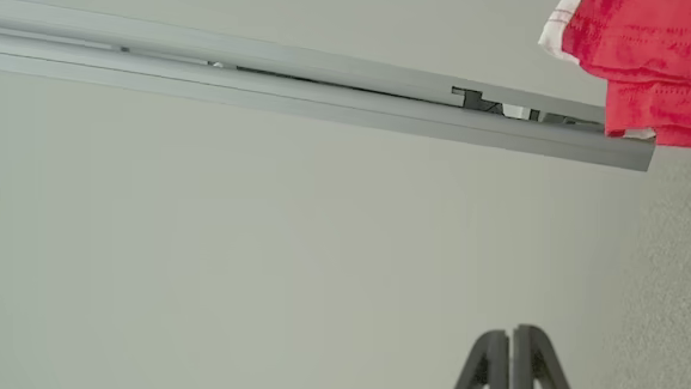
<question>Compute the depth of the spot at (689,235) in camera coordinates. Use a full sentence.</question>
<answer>The z-distance from the camera to the spot at (689,235) is 312 mm.</answer>
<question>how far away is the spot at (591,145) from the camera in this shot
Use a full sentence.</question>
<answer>The photo places the spot at (591,145) at a depth of 677 mm.</answer>
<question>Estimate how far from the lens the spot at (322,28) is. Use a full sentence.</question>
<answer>The spot at (322,28) has a depth from the camera of 706 mm.</answer>
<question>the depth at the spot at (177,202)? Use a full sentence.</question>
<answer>From where the picture was taken, the spot at (177,202) is about 759 mm away.</answer>
